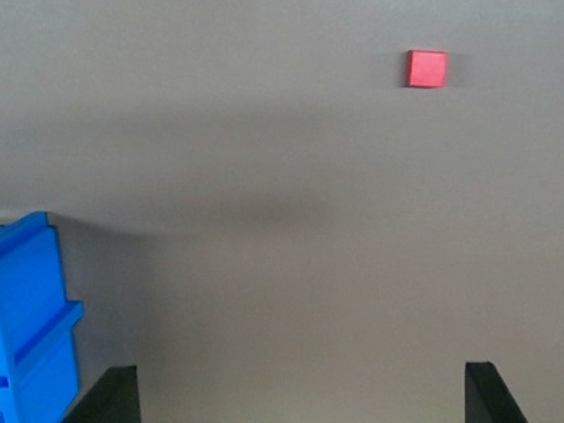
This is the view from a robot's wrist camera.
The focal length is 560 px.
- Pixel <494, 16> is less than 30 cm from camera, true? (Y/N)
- N
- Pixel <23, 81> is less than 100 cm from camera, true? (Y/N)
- Y
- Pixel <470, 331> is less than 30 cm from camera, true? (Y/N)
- N
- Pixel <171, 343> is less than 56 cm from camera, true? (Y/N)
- N
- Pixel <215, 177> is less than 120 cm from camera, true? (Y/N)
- Y
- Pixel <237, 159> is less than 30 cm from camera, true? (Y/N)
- N
